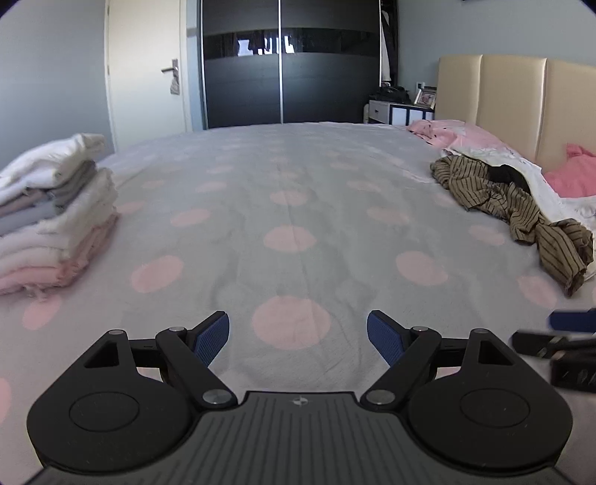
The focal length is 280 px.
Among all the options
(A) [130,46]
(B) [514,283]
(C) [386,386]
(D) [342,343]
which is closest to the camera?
(C) [386,386]

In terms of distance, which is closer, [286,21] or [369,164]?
[369,164]

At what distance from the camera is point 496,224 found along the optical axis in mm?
425

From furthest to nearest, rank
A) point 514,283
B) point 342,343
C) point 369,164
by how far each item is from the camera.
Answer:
1. point 369,164
2. point 514,283
3. point 342,343

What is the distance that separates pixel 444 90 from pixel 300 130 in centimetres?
99.9

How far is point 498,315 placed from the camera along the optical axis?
0.798ft

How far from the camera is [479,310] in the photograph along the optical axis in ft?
0.834

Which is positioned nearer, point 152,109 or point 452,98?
point 452,98

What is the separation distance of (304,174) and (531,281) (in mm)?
522

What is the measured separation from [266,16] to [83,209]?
7.933 ft

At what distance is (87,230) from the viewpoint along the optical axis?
331 millimetres

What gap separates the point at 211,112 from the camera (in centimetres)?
218.0

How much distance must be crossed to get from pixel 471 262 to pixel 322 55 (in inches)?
93.35

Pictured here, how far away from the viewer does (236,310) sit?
265 millimetres

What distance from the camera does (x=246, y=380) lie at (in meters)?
0.200

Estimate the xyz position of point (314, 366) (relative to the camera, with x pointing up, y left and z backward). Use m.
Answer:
(-0.095, -0.012, -0.212)

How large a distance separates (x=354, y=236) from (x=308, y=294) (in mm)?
139

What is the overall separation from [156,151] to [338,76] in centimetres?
181.3

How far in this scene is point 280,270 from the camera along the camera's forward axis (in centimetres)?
32.3

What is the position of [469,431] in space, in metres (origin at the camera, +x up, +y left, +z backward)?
(-0.039, -0.037, -0.043)

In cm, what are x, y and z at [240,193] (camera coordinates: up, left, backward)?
(11.3, 11.7, -53.8)

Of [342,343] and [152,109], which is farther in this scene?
[152,109]

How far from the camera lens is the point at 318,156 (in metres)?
0.800
